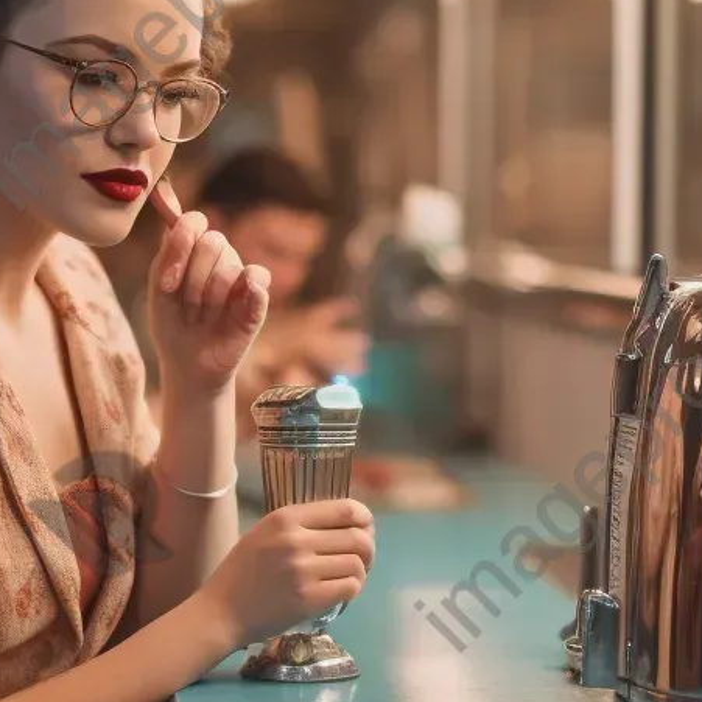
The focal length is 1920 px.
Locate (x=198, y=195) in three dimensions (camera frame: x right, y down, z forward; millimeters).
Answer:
(-259, -264, 3271)

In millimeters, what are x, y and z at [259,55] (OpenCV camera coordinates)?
(-324, -1039, 6791)

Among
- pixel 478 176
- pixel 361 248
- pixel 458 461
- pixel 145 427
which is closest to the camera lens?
pixel 145 427

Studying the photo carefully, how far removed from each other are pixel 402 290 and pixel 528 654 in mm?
2353

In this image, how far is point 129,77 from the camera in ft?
4.30

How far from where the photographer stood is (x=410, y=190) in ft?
19.6

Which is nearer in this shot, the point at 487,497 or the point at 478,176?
the point at 487,497

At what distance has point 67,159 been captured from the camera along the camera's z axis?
1301 mm

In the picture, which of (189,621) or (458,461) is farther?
(458,461)

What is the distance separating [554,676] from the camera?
54.2 inches

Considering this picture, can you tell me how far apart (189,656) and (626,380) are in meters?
0.36

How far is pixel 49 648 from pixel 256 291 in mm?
296

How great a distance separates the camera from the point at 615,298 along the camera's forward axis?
262cm

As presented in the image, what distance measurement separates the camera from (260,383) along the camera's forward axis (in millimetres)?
2977

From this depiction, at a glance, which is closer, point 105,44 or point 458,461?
point 105,44

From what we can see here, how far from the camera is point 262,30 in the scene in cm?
678

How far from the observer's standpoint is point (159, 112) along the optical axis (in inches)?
52.5

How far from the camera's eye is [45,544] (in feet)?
4.19

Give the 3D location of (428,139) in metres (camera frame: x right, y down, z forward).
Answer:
(0.23, -0.62, 5.66)

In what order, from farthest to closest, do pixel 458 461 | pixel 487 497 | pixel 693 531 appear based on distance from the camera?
pixel 458 461 > pixel 487 497 > pixel 693 531

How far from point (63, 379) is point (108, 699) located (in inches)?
12.8

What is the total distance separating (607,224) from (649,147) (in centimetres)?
24

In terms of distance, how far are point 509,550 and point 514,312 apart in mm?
1597
